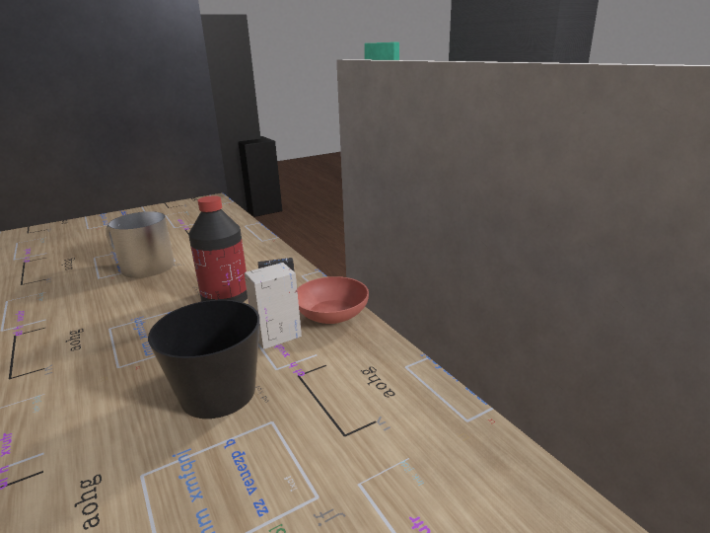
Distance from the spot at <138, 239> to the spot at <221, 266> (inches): 7.5 in
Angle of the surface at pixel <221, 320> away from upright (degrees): 10 degrees
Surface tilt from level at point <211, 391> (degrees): 80 degrees
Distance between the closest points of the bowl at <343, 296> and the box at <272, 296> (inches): 0.3 in
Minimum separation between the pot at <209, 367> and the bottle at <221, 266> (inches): 5.2 in
